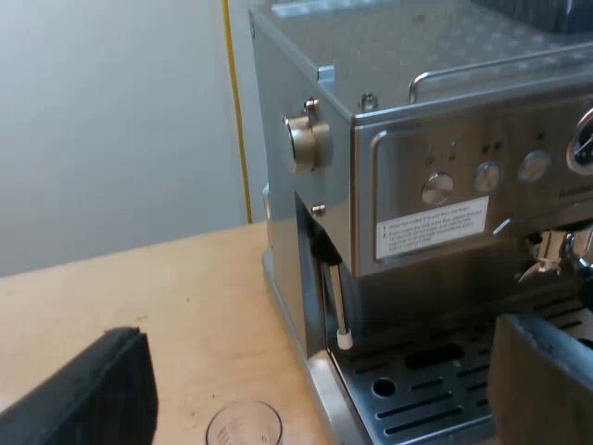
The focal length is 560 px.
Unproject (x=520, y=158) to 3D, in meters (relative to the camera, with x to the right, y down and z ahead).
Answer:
(0.116, -0.042, 0.304)

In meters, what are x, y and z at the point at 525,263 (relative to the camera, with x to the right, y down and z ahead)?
(0.183, 0.022, 0.467)

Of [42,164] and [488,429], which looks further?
[42,164]

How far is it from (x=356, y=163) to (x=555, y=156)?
0.114 meters

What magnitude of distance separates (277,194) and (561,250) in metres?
0.231

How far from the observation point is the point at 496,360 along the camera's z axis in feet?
0.383

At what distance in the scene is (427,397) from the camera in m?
0.457

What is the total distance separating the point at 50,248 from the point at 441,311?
932 mm

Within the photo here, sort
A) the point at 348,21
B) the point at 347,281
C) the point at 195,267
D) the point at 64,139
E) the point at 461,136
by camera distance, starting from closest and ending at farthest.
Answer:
the point at 461,136 < the point at 348,21 < the point at 347,281 < the point at 195,267 < the point at 64,139

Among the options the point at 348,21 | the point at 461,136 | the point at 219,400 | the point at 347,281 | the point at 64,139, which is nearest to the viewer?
the point at 461,136

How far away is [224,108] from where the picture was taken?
1.125m

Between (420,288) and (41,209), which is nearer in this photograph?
(420,288)

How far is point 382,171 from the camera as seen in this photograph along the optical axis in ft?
0.939

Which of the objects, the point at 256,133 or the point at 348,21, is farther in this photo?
the point at 256,133

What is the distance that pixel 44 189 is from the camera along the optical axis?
1.118 m

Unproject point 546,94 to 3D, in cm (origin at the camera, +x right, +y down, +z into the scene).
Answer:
(12.3, -7.2, 28.7)

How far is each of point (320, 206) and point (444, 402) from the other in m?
0.206

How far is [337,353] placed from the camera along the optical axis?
499 mm

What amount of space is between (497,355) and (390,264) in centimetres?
20.4

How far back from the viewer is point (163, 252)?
0.728 m

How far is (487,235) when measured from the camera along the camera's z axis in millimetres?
331

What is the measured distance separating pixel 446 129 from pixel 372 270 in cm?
8.8

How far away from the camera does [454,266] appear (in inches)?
19.57
